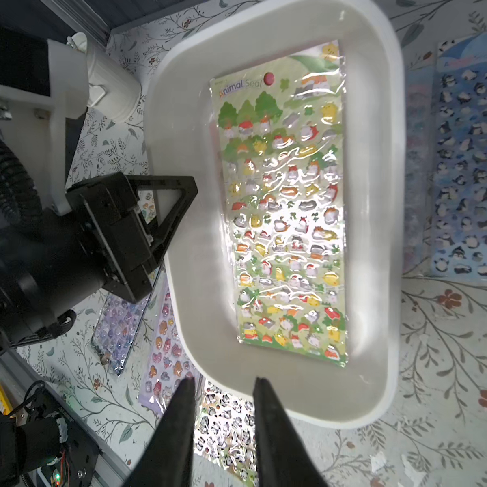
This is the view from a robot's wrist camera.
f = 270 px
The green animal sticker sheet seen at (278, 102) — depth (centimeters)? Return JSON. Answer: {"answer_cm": 19.2}
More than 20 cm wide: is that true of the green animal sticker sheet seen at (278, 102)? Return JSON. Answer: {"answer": false}
